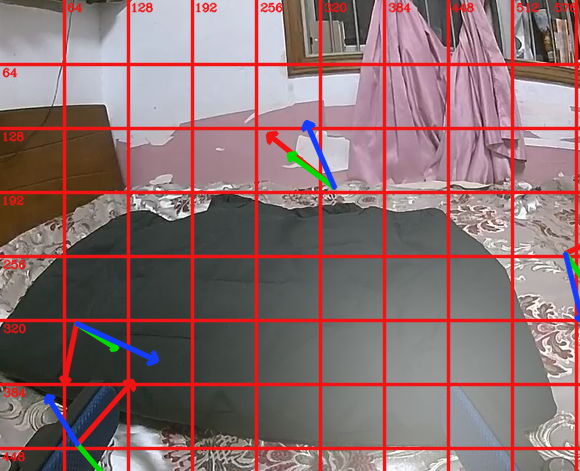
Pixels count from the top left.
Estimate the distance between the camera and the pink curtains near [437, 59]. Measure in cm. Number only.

125

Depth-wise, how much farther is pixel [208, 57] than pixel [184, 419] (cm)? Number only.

120

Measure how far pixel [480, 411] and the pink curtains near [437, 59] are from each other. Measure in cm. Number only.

145

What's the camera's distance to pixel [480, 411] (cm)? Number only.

8

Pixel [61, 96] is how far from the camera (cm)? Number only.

132

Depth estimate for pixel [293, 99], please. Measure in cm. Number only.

145

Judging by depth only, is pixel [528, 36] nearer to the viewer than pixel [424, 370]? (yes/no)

No.

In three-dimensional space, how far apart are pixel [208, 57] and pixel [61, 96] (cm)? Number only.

64

